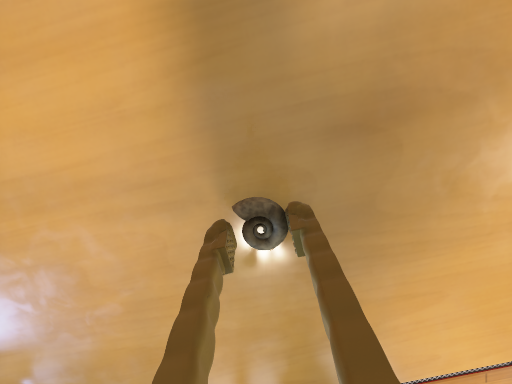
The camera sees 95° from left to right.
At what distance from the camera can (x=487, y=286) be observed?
0.241 m

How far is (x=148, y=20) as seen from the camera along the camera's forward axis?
0.585 ft

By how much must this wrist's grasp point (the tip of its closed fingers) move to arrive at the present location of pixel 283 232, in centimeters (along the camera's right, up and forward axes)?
(1.6, -0.3, -0.5)

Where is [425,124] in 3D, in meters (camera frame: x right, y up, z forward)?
(0.144, 0.057, 0.200)

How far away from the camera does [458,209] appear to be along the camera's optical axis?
220 mm

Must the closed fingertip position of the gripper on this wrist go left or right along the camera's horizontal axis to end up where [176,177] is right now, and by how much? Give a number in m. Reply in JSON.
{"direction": "left", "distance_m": 0.073}

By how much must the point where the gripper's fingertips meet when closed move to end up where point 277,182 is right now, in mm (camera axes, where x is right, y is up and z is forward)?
(16, 34, 39)

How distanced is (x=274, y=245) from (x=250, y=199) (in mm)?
38

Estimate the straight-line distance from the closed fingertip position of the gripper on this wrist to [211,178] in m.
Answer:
0.068

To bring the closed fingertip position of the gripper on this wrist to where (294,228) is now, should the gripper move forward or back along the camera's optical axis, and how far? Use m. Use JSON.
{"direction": "back", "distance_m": 0.037}

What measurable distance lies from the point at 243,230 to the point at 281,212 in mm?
30

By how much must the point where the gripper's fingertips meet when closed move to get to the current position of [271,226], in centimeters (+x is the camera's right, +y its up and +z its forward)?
(0.8, 0.2, -0.3)

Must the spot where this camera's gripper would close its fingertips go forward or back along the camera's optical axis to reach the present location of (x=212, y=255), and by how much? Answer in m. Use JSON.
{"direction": "back", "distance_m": 0.038}

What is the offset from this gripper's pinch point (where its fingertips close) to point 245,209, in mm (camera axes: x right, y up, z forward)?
(-10, 14, -11)

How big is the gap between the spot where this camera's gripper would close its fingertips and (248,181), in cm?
5.3

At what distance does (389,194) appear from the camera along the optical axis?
215mm

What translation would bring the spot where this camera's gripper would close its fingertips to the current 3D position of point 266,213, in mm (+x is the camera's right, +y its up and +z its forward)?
(4, 11, -9)

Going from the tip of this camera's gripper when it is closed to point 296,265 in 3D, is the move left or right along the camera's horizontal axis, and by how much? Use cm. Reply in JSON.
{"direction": "right", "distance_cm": 3.6}

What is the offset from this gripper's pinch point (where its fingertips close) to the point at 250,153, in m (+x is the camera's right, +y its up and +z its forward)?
(-0.008, 0.059, 0.033)
